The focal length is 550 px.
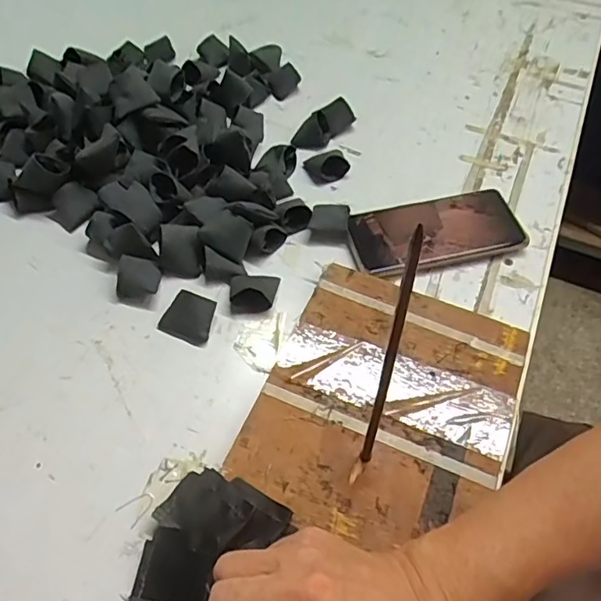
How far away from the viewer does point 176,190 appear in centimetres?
50.0

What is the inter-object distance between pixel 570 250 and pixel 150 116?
1097 millimetres

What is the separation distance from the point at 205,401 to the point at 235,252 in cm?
13.5

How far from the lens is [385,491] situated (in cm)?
37.5

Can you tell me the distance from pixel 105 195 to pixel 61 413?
21.1 centimetres

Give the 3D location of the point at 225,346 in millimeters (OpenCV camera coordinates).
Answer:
(-62, 37, 452)

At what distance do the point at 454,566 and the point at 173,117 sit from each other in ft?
1.61

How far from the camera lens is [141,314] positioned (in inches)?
18.42

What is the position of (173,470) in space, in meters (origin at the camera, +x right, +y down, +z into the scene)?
(-0.090, 0.120, 0.390)

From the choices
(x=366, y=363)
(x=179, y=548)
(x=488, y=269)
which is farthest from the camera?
(x=488, y=269)

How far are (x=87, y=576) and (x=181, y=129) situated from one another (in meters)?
0.41

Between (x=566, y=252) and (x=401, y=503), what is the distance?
1.13 metres

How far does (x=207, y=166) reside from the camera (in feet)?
1.73

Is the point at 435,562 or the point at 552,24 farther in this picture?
the point at 552,24

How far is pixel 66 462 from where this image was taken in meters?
0.39

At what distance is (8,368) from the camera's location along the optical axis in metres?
0.43

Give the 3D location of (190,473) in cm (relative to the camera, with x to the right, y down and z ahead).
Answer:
(-7.5, 11.7, 37.5)

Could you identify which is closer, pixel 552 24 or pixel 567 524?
pixel 567 524

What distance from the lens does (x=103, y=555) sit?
35.9 centimetres

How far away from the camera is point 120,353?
1.464 feet

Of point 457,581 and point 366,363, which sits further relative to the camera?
point 366,363

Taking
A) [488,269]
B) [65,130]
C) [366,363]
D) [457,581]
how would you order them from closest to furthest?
1. [457,581]
2. [366,363]
3. [488,269]
4. [65,130]

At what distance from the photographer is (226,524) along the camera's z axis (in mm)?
349
